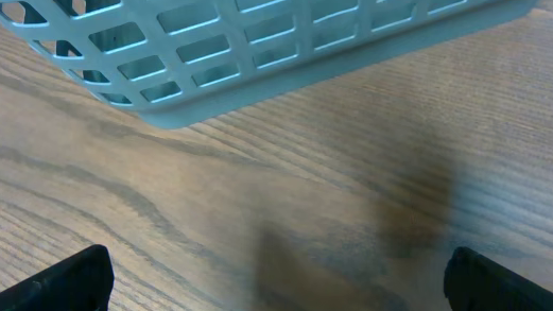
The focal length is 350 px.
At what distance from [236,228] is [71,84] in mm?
197

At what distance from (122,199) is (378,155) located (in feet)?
0.549

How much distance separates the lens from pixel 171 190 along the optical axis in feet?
0.736

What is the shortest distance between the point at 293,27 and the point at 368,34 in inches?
1.89

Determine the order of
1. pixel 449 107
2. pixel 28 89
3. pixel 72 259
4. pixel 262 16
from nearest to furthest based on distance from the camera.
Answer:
1. pixel 72 259
2. pixel 262 16
3. pixel 449 107
4. pixel 28 89

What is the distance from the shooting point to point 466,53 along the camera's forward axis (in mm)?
239

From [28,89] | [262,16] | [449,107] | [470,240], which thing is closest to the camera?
[262,16]

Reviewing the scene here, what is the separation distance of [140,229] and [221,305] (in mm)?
70

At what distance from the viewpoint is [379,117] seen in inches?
8.88

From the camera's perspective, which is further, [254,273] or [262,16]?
[254,273]

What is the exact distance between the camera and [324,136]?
8.88 inches

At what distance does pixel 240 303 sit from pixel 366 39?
167 mm

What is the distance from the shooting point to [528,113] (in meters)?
0.211

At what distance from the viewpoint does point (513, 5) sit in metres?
0.225

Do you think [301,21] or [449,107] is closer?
[301,21]

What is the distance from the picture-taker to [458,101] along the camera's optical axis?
222mm

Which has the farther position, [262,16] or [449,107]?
[449,107]

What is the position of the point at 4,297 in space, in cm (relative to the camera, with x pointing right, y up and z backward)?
(-5.1, -2.7, -6.5)

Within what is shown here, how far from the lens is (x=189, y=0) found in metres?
0.142

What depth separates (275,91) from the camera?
9.38 inches

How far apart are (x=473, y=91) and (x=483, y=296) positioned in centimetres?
18.1

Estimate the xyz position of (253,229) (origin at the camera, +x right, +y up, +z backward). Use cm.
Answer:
(-1.4, -4.3, -20.4)

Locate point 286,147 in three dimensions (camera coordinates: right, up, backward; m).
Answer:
(0.006, 0.006, -0.226)
